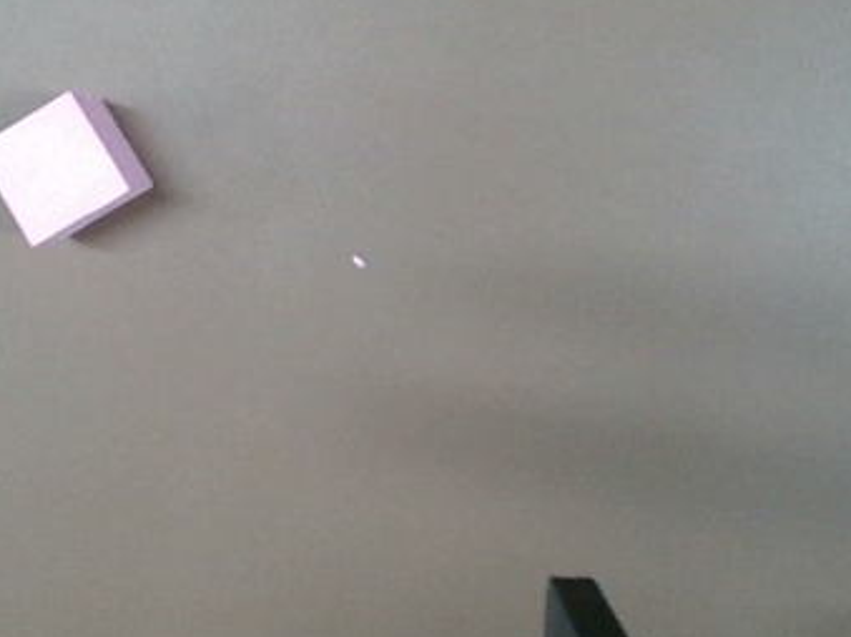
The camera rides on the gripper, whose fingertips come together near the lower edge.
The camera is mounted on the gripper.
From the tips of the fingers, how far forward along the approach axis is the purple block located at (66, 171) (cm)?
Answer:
34.8
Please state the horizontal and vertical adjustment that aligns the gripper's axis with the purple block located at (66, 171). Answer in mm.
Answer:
123 left, 77 up
